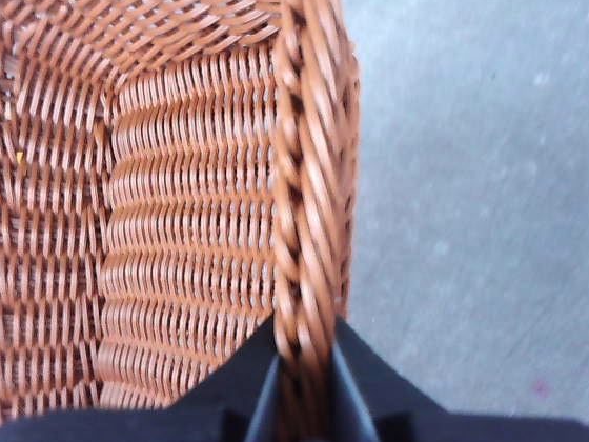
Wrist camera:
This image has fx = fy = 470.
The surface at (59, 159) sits 22.1 centimeters from the camera.
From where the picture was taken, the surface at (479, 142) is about 40.6 centimeters away.
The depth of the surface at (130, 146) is 22.8 centimeters.
